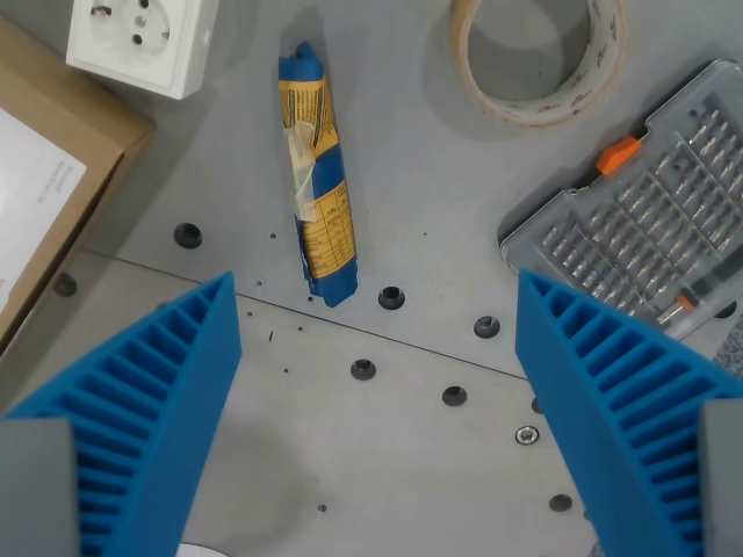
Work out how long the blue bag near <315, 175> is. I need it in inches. 6.1 inches.
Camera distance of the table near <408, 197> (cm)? 44.6 centimeters.
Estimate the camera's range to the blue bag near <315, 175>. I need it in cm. 40.6 centimeters.
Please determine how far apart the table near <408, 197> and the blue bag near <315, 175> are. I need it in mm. 69 millimeters.
